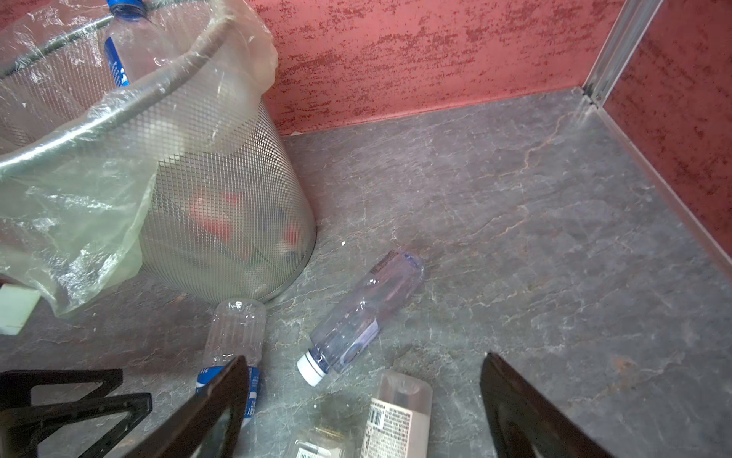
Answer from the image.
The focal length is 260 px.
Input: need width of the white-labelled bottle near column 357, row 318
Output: 5.4 cm
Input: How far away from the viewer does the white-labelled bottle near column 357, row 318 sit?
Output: 28.9 cm
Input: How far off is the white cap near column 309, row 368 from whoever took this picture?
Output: 28.1 cm
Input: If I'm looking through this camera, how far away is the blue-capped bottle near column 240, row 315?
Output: 34.5 cm
